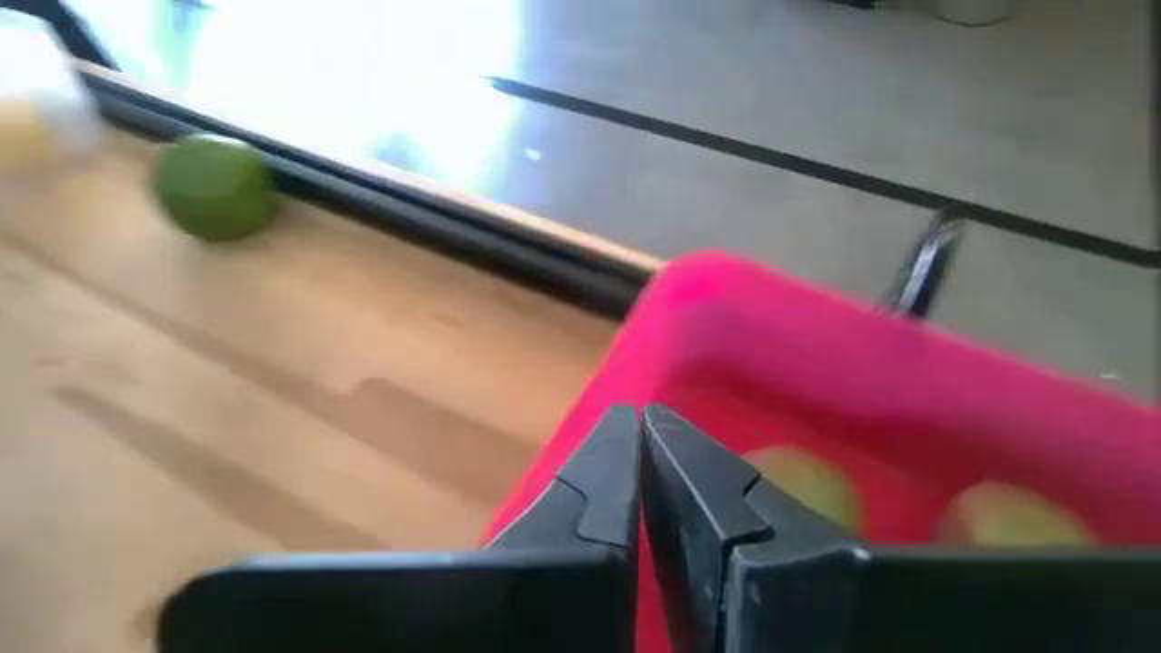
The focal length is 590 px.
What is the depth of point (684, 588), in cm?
7.5
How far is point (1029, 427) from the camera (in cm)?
17.6
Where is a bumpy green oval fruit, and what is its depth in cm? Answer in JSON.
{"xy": [211, 175], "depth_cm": 27.9}
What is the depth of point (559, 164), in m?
1.726
